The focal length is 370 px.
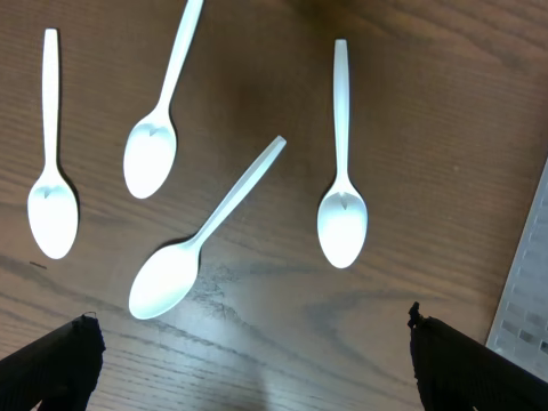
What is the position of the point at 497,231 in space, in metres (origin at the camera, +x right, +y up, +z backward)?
(0.172, -0.020, -0.295)

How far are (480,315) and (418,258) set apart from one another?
68 mm

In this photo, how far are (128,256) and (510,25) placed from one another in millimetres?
337

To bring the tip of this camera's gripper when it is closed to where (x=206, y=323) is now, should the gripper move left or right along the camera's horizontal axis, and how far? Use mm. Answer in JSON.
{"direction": "left", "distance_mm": 46}

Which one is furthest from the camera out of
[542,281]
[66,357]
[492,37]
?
[492,37]

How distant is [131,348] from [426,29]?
0.331 metres

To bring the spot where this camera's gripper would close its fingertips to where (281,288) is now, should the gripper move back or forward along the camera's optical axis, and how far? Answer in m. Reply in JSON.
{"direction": "forward", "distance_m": 0.191}

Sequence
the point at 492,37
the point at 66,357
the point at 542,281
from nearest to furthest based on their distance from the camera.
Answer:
the point at 66,357
the point at 542,281
the point at 492,37

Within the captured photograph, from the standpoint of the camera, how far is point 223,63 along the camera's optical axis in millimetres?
273

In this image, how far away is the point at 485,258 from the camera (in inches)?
11.63

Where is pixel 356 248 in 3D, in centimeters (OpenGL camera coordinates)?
(6.2, -3.3, -28.6)

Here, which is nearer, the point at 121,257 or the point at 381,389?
the point at 121,257

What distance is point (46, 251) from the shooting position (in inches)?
10.61

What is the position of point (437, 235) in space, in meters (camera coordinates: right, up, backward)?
(0.125, -0.023, -0.292)

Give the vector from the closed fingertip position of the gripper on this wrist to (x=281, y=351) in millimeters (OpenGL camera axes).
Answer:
(12, -79, -194)

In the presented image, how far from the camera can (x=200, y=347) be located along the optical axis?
284mm

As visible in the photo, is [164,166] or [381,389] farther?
[381,389]

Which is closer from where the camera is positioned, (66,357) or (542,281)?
(66,357)

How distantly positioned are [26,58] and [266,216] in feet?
0.701

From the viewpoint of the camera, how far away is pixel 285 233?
0.929 ft

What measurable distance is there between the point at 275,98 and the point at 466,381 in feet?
0.772

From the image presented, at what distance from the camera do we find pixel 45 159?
0.267 metres

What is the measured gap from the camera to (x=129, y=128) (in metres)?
0.271

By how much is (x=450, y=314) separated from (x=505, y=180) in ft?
0.365

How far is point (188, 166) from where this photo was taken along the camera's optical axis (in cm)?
27.5

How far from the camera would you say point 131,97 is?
10.62 inches

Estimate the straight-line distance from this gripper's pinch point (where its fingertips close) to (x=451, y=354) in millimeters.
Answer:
47
